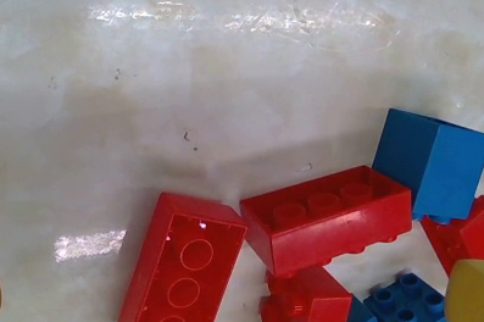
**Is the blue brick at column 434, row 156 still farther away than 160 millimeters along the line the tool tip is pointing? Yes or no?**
no

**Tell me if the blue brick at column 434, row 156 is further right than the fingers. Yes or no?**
yes

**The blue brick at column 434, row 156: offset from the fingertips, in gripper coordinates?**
right 86 millimeters, down 32 millimeters, forward 97 millimeters

